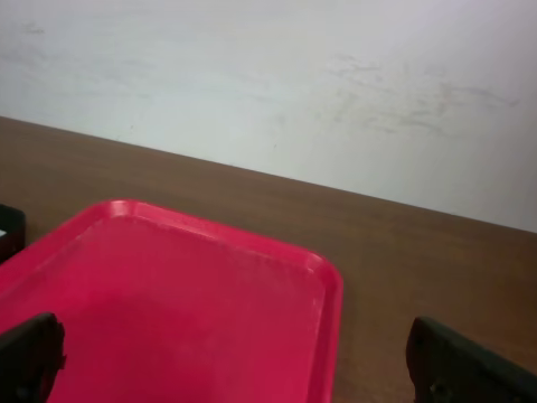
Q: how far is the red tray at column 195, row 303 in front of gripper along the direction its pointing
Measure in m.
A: 0.196 m.
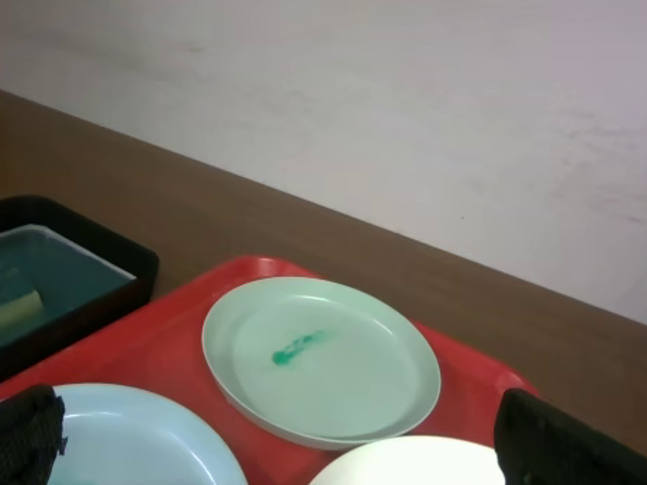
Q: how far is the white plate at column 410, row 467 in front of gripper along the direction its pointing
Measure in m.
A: 0.127 m.
